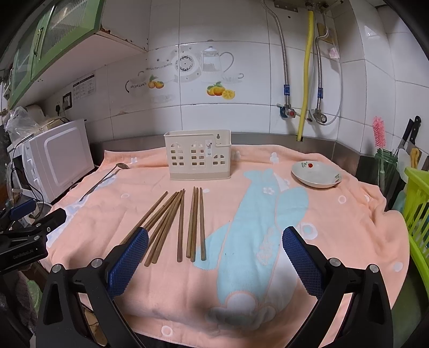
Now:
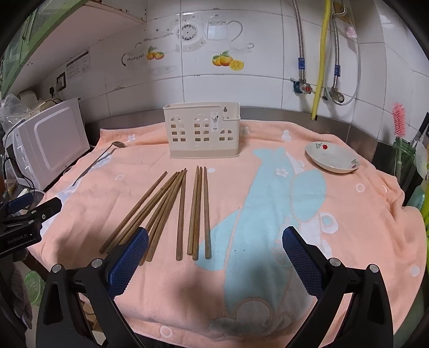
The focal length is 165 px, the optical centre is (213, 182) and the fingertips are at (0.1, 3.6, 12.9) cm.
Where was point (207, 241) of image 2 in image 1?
[202, 246]
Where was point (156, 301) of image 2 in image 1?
[160, 295]
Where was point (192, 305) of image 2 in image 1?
[190, 297]
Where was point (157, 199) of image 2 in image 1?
[160, 214]
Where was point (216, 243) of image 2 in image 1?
[210, 249]
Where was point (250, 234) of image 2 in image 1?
[239, 241]
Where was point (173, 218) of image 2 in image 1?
[174, 229]
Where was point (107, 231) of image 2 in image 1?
[117, 241]
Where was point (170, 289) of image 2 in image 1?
[172, 285]
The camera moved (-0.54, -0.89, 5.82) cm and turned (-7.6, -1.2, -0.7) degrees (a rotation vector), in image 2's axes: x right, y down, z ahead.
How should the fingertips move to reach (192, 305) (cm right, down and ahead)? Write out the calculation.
Match in image 1: (190, 297)
Lens distortion: too large to triangulate
Estimated depth ≈ 15.3 cm
Right of the camera ≈ -2.5 cm
Down from the camera ≈ 14.5 cm
From the fingertips = (right, down, depth) − fingertips = (-2.5, 14.5, 15.3) − (0.1, 3.6, 12.9) = (-2.6, 10.9, 2.4) cm
Would the fingertips close on that exact spot? no
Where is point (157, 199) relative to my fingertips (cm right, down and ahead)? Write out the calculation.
Match in image 1: (160, 214)
Lens distortion: small
With the camera's turn undone = (160, 214) rotated by (7.6, 1.2, 0.7) degrees = (164, 191)
Disparity in y = 191 − 199 = -8 px, too small to triangulate
Estimated depth ≈ 30.7 cm
Right of the camera ≈ -11.0 cm
Down from the camera ≈ 3.3 cm
From the fingertips = (right, down, depth) − fingertips = (-11.0, 3.3, 30.7) − (0.1, 3.6, 12.9) = (-11.1, -0.3, 17.8) cm
Would the fingertips close on that exact spot? no
